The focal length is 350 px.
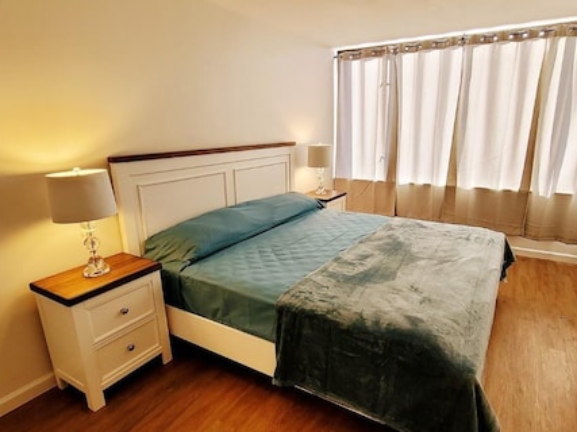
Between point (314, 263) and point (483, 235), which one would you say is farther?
point (483, 235)

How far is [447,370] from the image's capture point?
4.09 feet

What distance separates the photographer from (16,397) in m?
1.91

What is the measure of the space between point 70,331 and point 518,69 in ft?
13.4

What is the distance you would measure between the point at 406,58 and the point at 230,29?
2.05m

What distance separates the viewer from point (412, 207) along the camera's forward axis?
4102mm

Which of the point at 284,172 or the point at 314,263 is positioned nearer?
the point at 314,263

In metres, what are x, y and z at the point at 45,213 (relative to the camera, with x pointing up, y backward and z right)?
(0.01, -1.94, -1.26)

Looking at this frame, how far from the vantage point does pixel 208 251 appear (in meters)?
2.27

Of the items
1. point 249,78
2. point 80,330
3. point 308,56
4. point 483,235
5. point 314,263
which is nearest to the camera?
point 80,330

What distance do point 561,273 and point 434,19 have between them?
2.61 meters

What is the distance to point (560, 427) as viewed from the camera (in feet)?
5.07

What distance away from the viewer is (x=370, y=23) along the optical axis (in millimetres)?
3128

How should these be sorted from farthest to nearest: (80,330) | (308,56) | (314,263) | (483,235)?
(308,56), (483,235), (314,263), (80,330)

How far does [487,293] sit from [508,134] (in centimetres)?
244

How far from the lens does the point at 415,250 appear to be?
2.23m

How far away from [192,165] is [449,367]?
6.93 ft

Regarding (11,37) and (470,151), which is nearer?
(11,37)

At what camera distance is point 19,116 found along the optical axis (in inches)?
71.6

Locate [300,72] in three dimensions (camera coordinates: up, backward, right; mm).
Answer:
(1521, -3732, 146)

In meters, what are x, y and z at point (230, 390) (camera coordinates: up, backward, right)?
(-0.96, -1.93, -0.31)

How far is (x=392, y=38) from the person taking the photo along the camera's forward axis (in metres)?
3.69

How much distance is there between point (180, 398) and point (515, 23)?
13.1 ft
